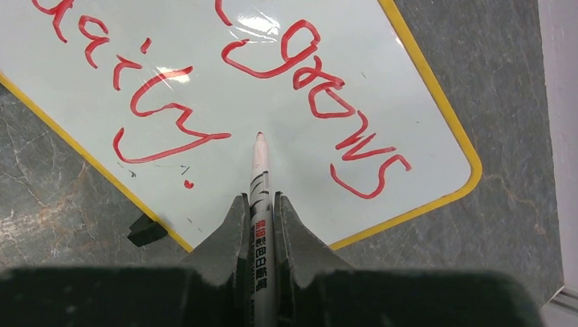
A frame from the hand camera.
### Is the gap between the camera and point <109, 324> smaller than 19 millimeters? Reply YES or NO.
NO

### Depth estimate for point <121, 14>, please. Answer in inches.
7.0 inches

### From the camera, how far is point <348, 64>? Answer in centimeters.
18.1 centimeters

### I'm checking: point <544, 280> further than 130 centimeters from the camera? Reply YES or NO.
NO

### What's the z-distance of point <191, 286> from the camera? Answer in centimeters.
3.3 centimeters

